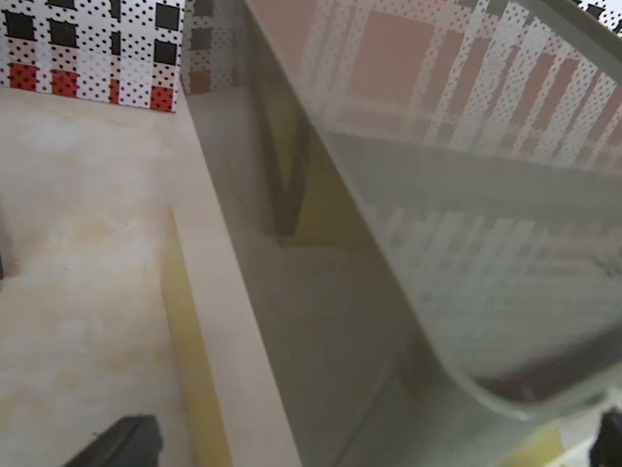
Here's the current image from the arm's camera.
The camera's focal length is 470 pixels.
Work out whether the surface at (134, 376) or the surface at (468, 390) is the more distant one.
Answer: surface at (134, 376)
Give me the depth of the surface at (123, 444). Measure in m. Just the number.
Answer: 0.097
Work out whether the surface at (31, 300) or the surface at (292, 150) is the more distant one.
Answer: surface at (31, 300)
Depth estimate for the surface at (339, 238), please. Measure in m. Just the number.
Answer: 0.096
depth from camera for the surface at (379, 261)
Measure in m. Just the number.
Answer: 0.084
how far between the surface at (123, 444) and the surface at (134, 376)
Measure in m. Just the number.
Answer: 0.203
